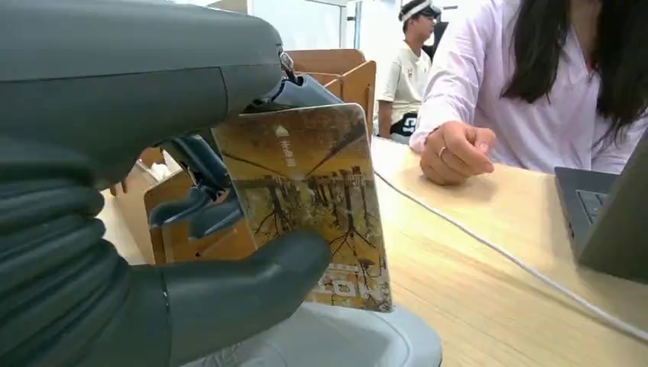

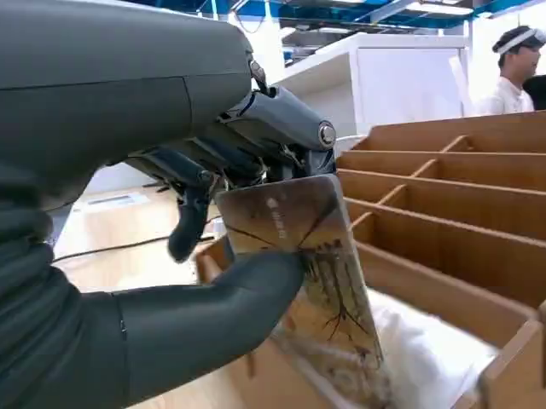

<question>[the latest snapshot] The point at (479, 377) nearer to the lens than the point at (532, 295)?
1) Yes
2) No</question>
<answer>1</answer>
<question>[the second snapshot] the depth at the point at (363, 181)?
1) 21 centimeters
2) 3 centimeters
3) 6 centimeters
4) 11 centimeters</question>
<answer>1</answer>
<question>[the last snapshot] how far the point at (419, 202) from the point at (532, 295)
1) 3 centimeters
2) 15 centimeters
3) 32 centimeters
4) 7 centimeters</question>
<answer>4</answer>
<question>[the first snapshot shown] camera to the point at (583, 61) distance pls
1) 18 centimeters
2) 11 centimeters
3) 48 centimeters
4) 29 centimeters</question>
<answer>3</answer>
